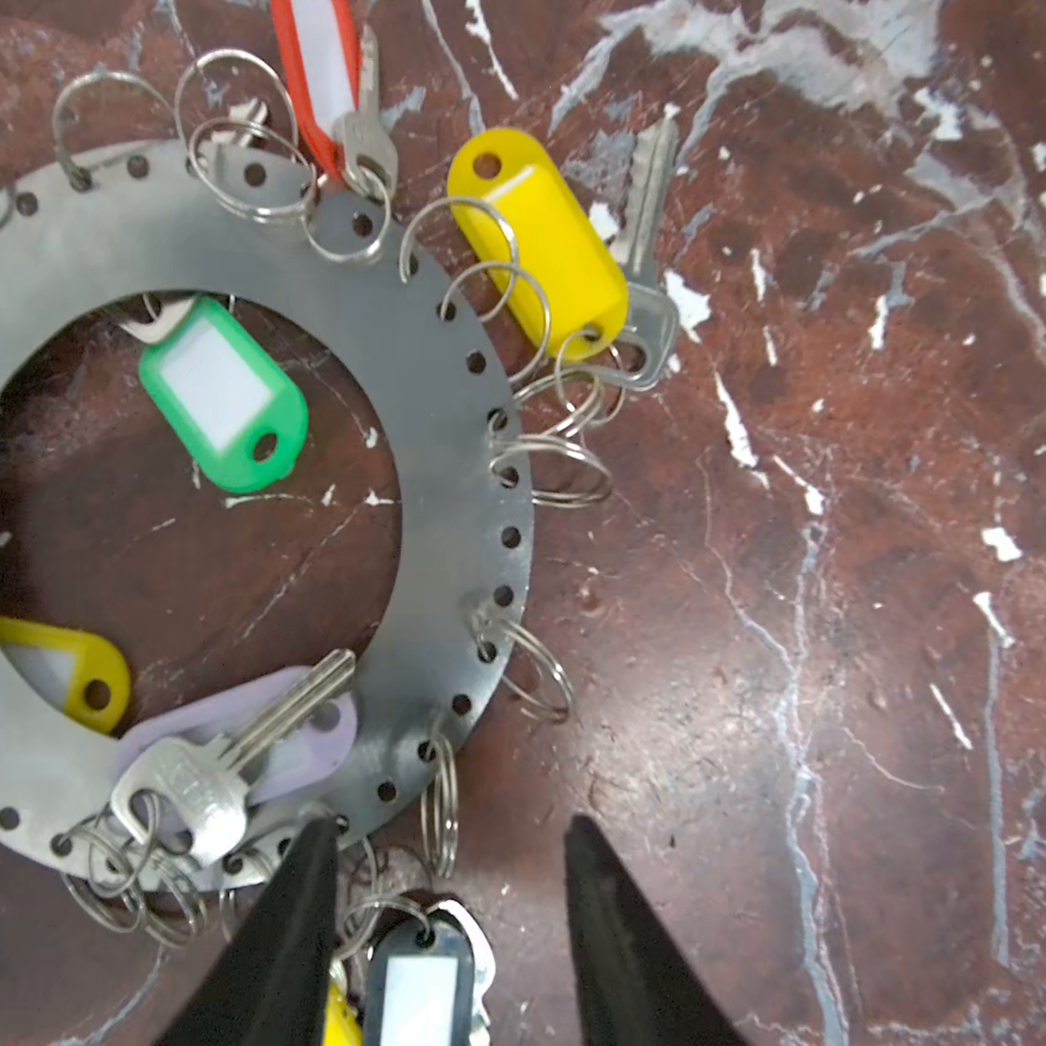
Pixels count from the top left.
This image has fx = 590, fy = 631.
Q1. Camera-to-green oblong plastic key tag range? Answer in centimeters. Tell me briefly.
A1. Somewhere near 10.9cm.

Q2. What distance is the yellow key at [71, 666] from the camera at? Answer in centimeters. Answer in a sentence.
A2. That's 12.2cm.

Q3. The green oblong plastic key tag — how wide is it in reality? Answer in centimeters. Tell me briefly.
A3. Around 2.2cm, I'd say.

